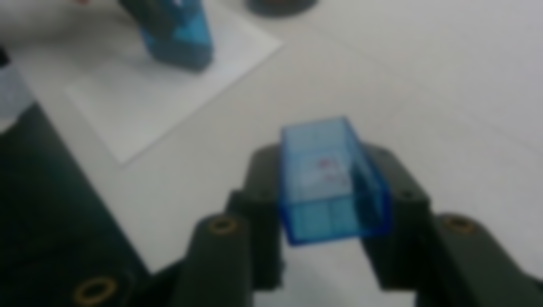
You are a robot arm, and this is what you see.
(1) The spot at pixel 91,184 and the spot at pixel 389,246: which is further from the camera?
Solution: The spot at pixel 91,184
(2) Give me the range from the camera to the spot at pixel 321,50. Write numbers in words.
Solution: Twenty-five centimetres
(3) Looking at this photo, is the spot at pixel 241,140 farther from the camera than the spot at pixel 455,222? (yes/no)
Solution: Yes
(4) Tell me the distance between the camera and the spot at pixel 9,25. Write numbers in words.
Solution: Thirty-four centimetres
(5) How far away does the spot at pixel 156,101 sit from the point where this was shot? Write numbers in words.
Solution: Twenty-five centimetres
